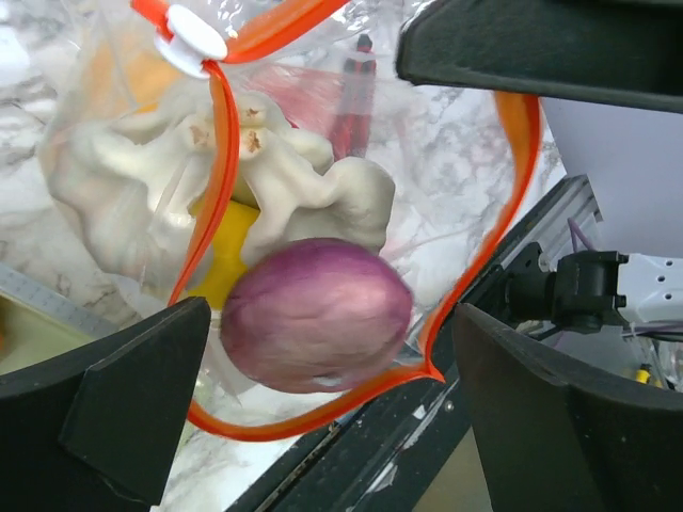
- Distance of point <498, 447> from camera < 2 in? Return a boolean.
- False
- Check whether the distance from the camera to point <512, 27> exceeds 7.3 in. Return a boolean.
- False
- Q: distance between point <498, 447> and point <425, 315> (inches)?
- Approximately 14.8 in
